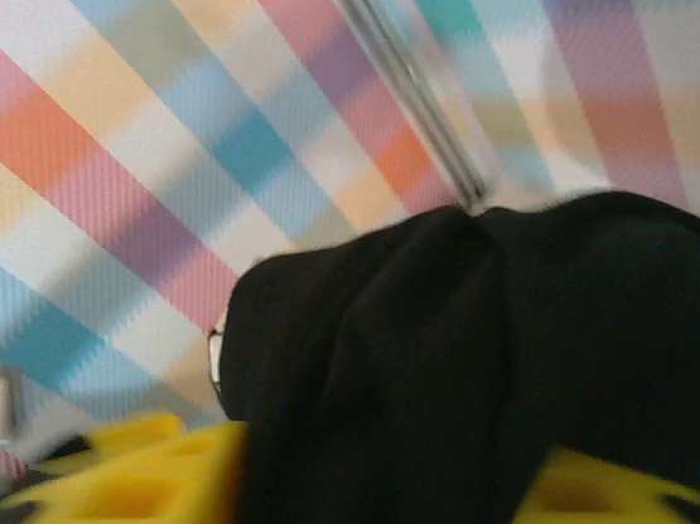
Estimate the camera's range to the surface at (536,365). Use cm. The camera is 7.9 centimetres from the surface at (536,365).
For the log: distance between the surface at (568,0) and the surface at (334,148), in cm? They're about 34.3 centimetres apart.
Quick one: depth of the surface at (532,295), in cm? Around 8.7 centimetres.
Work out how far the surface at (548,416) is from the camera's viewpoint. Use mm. 75 millimetres.
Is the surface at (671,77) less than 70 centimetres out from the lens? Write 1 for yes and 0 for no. 1
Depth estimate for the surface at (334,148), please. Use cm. Close to 70.9 centimetres.
